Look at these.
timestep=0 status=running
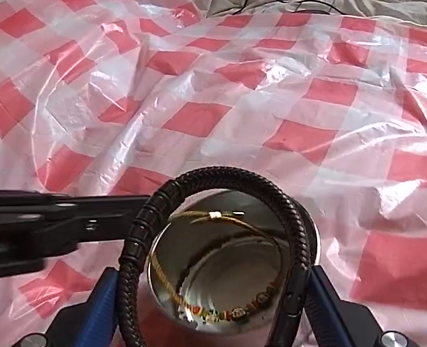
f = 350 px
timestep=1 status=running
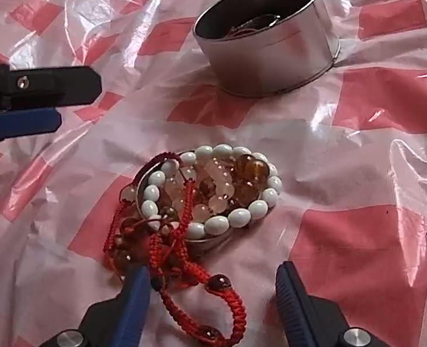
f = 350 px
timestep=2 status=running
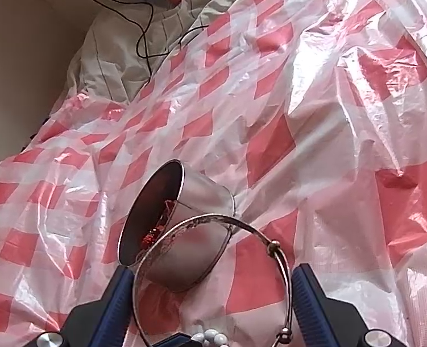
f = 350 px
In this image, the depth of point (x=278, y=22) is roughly 44 cm.
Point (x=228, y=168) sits 30 cm from the camera.
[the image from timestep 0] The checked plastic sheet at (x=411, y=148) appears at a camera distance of 28 cm.
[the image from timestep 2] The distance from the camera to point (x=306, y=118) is 23 cm.
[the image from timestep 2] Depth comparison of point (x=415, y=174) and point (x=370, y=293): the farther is point (x=415, y=174).
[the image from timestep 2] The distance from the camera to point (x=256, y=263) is 20 cm.
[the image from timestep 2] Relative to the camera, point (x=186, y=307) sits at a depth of 23 cm.
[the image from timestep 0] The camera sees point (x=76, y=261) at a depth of 26 cm.
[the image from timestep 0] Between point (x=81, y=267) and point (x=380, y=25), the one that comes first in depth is point (x=81, y=267).
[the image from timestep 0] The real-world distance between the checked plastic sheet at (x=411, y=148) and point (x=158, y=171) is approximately 23 cm.
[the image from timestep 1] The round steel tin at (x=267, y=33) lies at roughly 19 cm from the camera.
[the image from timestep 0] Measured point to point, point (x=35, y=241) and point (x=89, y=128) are 31 cm apart.
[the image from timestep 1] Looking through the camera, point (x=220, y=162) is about 18 cm away.
